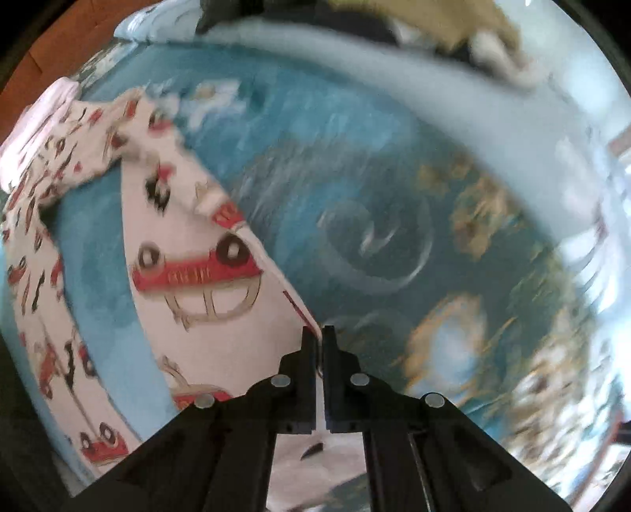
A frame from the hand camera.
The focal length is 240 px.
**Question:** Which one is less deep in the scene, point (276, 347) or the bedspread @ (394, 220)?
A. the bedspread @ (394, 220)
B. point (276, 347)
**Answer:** B.

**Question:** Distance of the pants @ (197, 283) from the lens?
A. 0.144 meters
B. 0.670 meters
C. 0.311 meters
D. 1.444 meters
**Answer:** A.

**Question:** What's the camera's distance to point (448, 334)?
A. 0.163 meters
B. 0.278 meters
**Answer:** A.

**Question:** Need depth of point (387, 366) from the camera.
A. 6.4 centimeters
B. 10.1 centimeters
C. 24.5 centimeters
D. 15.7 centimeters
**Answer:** D.

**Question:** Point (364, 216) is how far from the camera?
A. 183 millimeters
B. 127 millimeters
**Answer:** A.

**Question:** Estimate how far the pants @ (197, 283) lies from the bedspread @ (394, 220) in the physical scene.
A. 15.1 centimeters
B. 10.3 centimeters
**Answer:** A.

